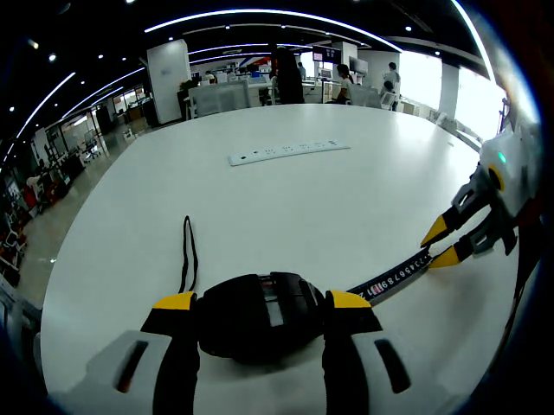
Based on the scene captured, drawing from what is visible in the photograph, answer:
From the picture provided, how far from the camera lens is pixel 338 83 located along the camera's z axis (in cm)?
272.6

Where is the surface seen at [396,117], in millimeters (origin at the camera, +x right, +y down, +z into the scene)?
(818, -594, 843)

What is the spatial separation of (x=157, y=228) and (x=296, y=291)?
23.3 centimetres

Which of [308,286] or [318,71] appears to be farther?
[318,71]

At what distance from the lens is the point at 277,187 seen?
29.5 centimetres

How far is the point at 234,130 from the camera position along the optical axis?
1.788 ft

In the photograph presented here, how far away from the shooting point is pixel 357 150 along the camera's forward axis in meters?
0.401

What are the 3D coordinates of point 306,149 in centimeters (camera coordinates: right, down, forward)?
(8.8, -14.1, 40.1)

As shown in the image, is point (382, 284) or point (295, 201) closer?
point (382, 284)

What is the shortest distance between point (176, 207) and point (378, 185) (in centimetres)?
35.5

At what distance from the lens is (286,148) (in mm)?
407

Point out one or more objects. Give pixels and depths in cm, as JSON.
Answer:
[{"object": "black tape measure", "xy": [260, 314], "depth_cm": 7.7}]

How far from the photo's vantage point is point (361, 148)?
1.359 ft

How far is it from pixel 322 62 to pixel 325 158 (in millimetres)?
3649

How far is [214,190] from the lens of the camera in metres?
0.297

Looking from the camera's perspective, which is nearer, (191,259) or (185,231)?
(191,259)

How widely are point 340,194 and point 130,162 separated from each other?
1.972 ft

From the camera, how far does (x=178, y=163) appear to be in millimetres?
392
